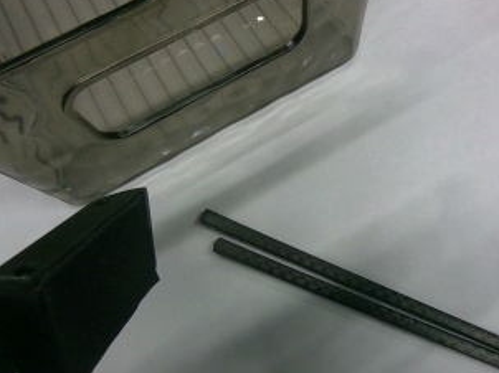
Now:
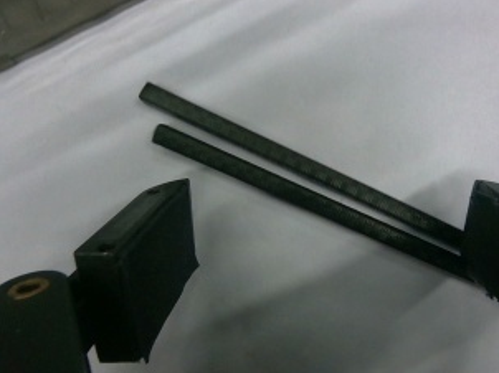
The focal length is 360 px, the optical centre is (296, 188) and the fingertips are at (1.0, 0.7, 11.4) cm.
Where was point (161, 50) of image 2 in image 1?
[214, 183]
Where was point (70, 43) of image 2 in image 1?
[143, 178]
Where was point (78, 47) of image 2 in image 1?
[150, 181]
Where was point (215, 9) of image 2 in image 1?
[254, 148]
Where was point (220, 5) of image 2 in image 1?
[258, 146]
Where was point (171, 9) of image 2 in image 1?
[219, 149]
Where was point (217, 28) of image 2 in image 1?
[257, 164]
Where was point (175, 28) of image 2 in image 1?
[225, 165]
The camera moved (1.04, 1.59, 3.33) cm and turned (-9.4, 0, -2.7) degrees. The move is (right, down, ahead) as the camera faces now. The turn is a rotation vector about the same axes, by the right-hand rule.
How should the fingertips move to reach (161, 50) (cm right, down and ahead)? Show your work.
In image 1: (214, 183)
Lens distortion: small
Without the rotation = (214, 183) rotated by (9.4, 0, 2.7) degrees = (214, 119)
Disparity in y = 119 - 50 = 69 px
Pixels from centre = 119 - 188 = -69 px
Depth = (focal length · move down - pixels from centre · move ahead) / disparity = (360 · 1.59 - (-69) · 3.33) / 69 = (572.4 - (-229.77)) / 69 = 802.17 / 69 = 11.6 cm
Right of the camera = (x - centre x) · depth / focal length = (161 - 296) · 11.6 / 360 = -4.3 cm
Down from the camera = (y - centre y) · depth / focal length = (50 - 188) · 11.6 / 360 = -4.4 cm
From the fingertips = (right, down, depth) - fingertips = (-4.3, -4.4, 11.6) - (1.0, 0.7, 11.4) = (-5.3, -5.1, 0.2) cm
Between the fingers? no
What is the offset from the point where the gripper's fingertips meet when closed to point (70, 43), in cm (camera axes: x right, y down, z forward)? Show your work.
In image 1: (143, 178)
Lens distortion: small
Without the rotation = (143, 178) rotated by (9.4, 0, 2.7) degrees = (142, 111)
Disparity in x = 142 - 70 = 72 px
Pixels from centre = 142 - 296 = -154 px
Depth = (focal length · move right - pixels from centre · move ahead) / disparity = (360 · 1.04 - (-154) · 3.33) / 72 = (374.4 - (-512.82)) / 72 = 887.22 / 72 = 12.3 cm
Right of the camera = (x - centre x) · depth / focal length = (70 - 296) · 12.3 / 360 = -7.7 cm
Down from the camera = (y - centre y) · depth / focal length = (43 - 188) · 12.3 / 360 = -5.0 cm
From the fingertips = (right, down, depth) - fingertips = (-7.7, -5.0, 12.3) - (1.0, 0.7, 11.4) = (-8.7, -5.7, 0.9) cm
Between the fingers? no
